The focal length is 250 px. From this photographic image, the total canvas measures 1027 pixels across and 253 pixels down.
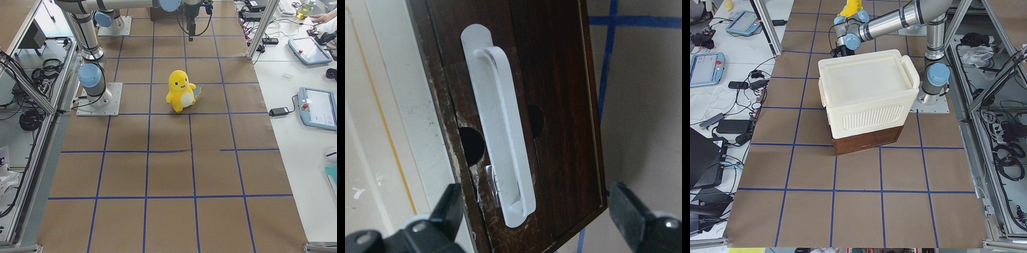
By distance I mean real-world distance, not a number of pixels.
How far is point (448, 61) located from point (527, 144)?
0.121 meters

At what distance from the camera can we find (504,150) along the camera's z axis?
242mm

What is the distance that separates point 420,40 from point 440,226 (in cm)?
15.5

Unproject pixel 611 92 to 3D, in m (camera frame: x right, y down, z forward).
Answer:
(0.118, -0.043, 0.311)

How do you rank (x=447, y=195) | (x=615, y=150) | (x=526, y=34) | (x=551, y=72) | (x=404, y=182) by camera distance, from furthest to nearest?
1. (x=615, y=150)
2. (x=551, y=72)
3. (x=526, y=34)
4. (x=404, y=182)
5. (x=447, y=195)

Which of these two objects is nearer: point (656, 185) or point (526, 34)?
point (526, 34)

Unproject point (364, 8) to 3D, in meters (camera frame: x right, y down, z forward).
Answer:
(-0.114, -0.087, 0.183)

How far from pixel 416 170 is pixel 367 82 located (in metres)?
0.082

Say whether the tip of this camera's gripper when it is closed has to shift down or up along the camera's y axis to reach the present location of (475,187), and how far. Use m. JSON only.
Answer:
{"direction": "down", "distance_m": 0.023}

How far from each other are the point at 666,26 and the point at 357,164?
0.303 m

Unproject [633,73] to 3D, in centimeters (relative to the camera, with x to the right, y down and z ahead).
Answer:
(13.3, -6.0, 28.2)

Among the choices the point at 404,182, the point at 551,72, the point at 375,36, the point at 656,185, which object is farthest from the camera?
the point at 656,185

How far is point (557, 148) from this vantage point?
0.986 feet

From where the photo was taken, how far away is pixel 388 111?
200 millimetres

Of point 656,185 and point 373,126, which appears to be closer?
point 373,126

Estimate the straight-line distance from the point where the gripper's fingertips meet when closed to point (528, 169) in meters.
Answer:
0.074

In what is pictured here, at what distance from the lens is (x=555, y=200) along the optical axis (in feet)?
0.996

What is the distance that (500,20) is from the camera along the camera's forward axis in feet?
0.788

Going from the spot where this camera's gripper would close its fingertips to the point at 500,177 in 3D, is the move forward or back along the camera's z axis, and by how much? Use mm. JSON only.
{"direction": "forward", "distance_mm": 90}

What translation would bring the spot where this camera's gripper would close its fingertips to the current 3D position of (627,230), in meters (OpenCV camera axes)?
(0.042, 0.012, -0.040)

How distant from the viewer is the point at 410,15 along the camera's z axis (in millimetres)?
199

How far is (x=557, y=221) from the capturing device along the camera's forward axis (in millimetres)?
307

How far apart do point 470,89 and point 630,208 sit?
0.167 m

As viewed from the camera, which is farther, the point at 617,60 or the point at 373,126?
the point at 617,60

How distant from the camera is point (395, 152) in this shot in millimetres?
207

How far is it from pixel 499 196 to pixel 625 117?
0.183 meters

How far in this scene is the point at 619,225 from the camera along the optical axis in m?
0.130
